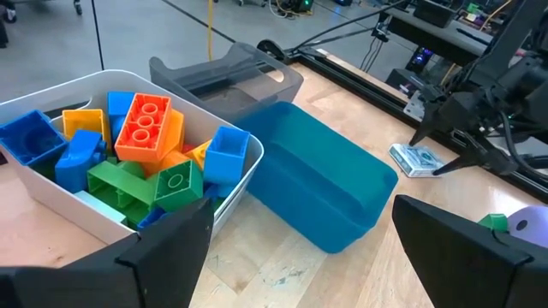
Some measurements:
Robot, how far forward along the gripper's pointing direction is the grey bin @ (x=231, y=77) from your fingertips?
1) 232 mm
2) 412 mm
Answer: 2
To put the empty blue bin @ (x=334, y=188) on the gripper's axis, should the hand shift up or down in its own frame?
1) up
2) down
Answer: 2
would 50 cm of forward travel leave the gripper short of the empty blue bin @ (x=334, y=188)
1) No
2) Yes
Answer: 1
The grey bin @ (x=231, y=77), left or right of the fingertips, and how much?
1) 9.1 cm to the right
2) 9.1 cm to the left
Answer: 2
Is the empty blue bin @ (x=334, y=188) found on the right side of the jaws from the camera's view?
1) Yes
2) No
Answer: 1
